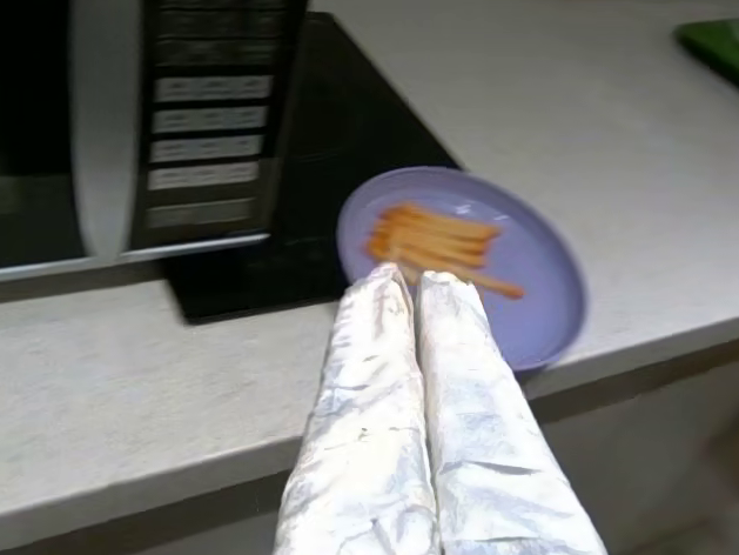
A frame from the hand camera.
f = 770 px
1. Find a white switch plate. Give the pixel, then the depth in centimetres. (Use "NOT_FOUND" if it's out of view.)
NOT_FOUND
2. Can you see a plate? Reply YES or NO.
YES
3. Where along the depth axis is the spot at pixel [731, 126], counting from the camera? Report lengths in centimetres.
95.8cm
4. Out of the spot at pixel [489, 221] and the spot at pixel [396, 88], which is closer in?
the spot at pixel [489, 221]
